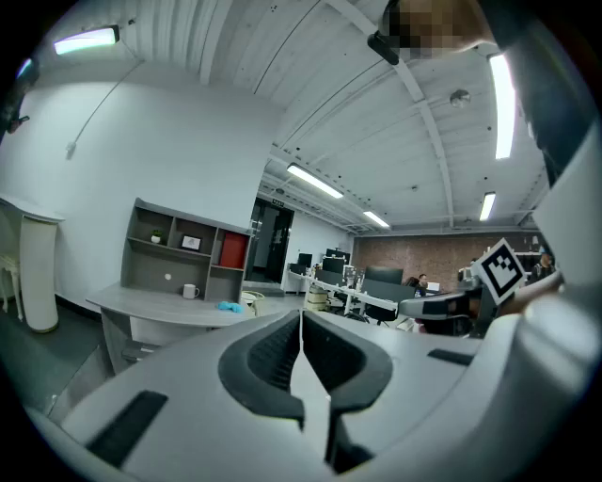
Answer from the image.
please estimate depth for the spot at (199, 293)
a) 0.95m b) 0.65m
a)
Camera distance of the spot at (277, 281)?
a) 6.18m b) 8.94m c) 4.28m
c)
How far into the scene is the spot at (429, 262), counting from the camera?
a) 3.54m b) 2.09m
a)
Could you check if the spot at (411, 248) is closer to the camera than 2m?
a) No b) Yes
a)
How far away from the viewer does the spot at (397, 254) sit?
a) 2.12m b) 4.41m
b)
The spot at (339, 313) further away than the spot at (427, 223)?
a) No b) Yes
a)
